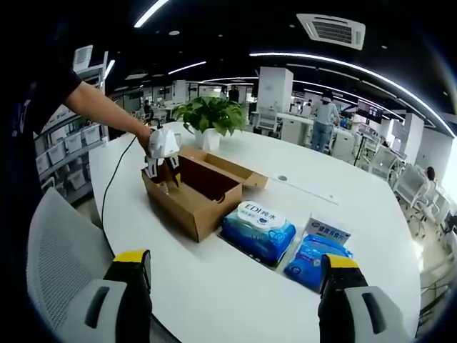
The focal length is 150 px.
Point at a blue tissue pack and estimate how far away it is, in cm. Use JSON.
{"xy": [259, 230], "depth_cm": 27.9}
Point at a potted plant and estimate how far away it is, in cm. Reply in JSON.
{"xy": [213, 117], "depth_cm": 69.3}
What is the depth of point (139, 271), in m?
0.065
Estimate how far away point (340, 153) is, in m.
2.483
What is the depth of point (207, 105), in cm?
65.3
